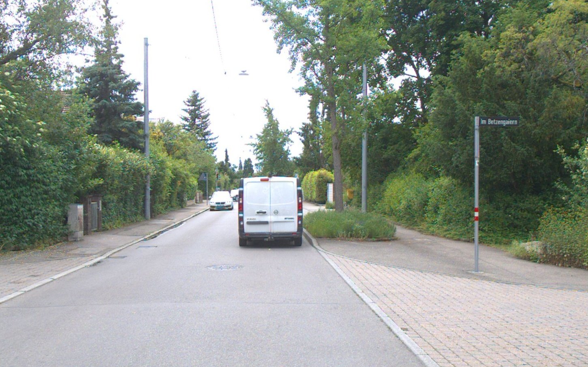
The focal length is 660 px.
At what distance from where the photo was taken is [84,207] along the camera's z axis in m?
23.0

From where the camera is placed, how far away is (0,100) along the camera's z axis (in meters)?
14.9

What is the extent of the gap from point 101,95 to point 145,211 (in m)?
6.23

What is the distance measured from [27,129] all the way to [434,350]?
42.9 feet

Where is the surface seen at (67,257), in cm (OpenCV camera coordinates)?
(-562, 175, 1607)

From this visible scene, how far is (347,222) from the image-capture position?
20.0m

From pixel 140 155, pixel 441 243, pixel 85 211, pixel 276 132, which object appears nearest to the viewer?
pixel 441 243

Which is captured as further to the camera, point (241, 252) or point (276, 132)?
point (276, 132)

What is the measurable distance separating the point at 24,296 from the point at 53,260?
5.28 meters

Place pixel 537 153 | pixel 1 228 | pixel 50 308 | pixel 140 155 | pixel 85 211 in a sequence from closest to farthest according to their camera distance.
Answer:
1. pixel 50 308
2. pixel 1 228
3. pixel 537 153
4. pixel 85 211
5. pixel 140 155

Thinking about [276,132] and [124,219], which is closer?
[124,219]

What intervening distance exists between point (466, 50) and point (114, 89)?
18404 mm

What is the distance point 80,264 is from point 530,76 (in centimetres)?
1359

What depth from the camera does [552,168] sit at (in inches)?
819

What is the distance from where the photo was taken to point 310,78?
80.1 ft

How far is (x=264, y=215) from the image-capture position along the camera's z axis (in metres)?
17.8

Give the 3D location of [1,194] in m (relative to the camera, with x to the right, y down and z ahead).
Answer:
(-7.25, 0.25, 16.04)

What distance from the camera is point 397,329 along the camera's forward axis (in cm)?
770

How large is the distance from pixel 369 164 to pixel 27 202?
24.4 m

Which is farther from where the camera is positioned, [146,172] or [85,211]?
[146,172]

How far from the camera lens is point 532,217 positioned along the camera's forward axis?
68.0ft

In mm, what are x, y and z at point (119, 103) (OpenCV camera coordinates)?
(-9226, -4049, 34487)

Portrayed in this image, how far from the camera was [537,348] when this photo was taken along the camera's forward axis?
7168 mm
